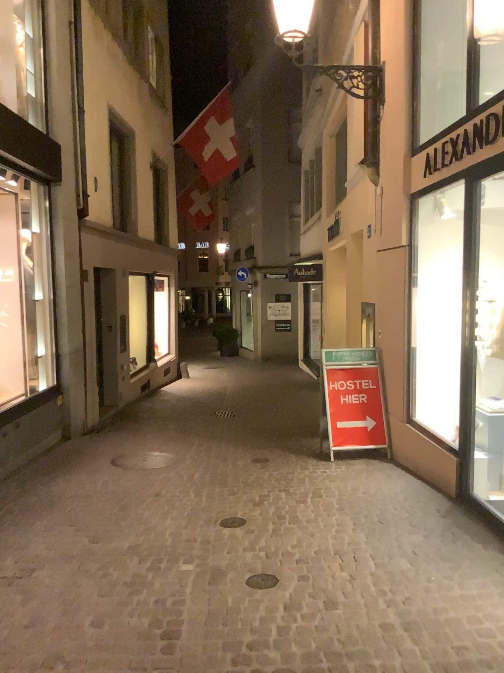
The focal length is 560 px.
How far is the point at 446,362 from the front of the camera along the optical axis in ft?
14.4

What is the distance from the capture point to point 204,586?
125 inches

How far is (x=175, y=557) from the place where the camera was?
356 centimetres

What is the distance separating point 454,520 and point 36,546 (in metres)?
2.87

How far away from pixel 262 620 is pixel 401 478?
8.22 ft

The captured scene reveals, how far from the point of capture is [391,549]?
11.7 feet

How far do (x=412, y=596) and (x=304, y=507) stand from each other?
4.79ft

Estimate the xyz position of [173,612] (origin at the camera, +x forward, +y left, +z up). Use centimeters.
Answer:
(290, 40, -147)

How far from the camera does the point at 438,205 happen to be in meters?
4.44

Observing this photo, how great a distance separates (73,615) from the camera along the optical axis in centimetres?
287

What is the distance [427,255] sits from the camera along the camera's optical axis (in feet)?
15.1

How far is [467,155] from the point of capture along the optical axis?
4.05m

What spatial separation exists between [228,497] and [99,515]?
41.4 inches

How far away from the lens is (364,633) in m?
2.67

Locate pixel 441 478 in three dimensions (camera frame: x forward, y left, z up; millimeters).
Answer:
(4465, -1521, -1193)

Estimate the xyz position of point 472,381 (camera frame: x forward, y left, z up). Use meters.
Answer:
(4.13, -1.64, -0.39)
